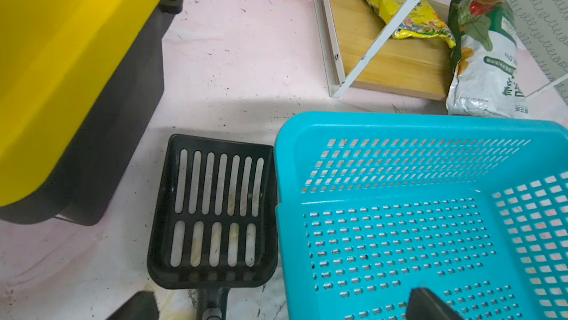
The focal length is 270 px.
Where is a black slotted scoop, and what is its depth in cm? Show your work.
Position in the image: (212, 251)
Edges: (147, 261), (270, 276)
Size in the image = √((270 − 147)² + (276 − 261)²) = 124 px
Real size ≈ 9.7 cm
Depth = focal length × real size ÷ size in the image = 270 × 9.7 ÷ 124 = 21.1 cm
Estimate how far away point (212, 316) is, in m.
0.185
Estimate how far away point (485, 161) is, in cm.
29.1
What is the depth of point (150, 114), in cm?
25.6
